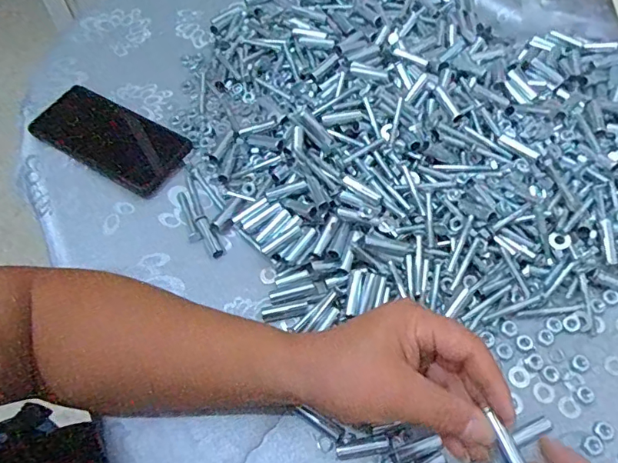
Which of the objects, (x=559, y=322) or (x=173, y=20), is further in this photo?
(x=173, y=20)

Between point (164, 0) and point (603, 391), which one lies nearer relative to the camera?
point (603, 391)

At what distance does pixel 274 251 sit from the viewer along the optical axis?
424mm

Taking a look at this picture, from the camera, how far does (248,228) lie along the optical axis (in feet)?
1.456

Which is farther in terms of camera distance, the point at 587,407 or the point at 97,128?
the point at 97,128

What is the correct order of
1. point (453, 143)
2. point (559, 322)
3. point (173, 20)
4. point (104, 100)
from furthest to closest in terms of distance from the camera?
point (173, 20)
point (104, 100)
point (453, 143)
point (559, 322)

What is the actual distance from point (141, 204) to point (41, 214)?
95 mm

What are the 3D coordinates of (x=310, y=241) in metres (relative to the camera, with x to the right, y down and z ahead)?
(0.001, 0.008, 0.426)

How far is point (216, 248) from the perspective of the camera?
0.442 m

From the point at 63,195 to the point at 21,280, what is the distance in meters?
0.161

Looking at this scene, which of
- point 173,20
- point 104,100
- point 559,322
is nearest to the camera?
point 559,322

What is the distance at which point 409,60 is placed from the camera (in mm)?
515

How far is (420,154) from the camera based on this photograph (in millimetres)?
451

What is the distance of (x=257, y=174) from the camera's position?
46.8 centimetres

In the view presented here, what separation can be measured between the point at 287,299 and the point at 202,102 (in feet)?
0.818

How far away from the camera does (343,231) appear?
1.395ft

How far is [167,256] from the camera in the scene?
1.433ft

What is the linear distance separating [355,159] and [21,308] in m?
0.292

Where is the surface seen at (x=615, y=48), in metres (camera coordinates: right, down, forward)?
(0.346, -0.206, 0.548)

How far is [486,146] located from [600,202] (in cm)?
10.9

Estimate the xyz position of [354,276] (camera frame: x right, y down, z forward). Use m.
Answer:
(0.038, 0.038, 0.407)

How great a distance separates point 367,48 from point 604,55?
0.268m

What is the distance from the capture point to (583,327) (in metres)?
0.401
